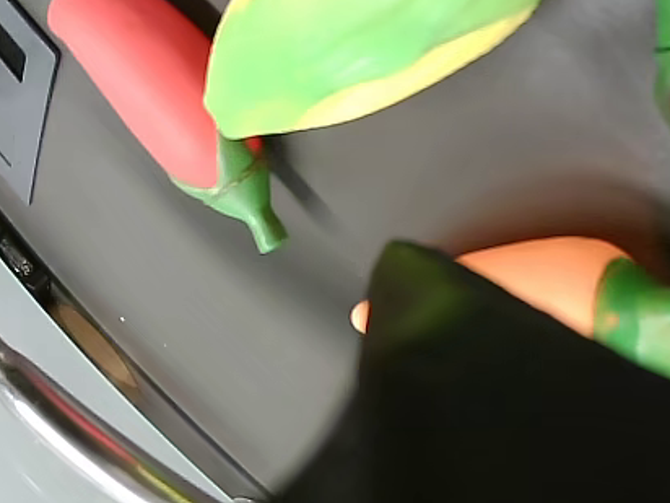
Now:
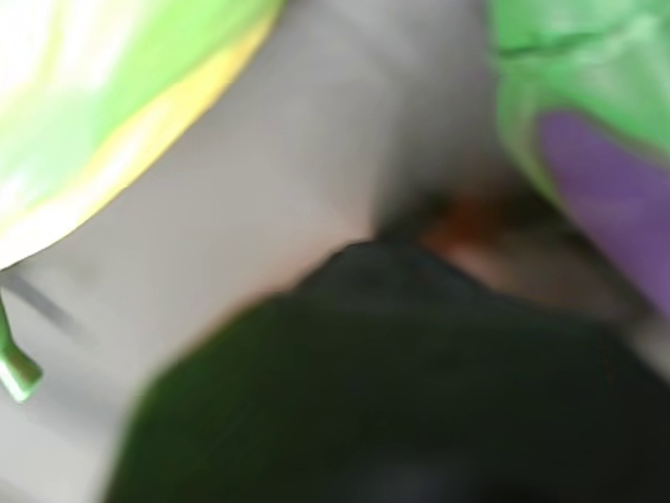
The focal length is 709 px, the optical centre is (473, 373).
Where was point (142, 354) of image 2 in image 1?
[373, 241]
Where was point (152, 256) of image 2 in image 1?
[407, 160]
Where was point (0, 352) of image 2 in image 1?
[258, 210]
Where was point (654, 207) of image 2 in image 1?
out of view
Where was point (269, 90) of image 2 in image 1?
[519, 57]
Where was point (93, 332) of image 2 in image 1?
[337, 218]
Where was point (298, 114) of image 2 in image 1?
[536, 76]
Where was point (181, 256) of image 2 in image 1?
[430, 164]
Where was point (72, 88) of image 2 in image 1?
[419, 15]
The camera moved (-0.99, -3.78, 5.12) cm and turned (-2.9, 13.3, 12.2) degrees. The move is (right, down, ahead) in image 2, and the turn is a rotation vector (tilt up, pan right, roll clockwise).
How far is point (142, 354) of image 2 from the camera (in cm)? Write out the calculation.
In image 1: (373, 241)
Lens distortion: too large to triangulate
Depth ≈ 16.8 cm
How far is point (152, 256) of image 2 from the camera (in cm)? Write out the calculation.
In image 1: (407, 160)
Lens distortion: too large to triangulate
Depth ≈ 13.6 cm
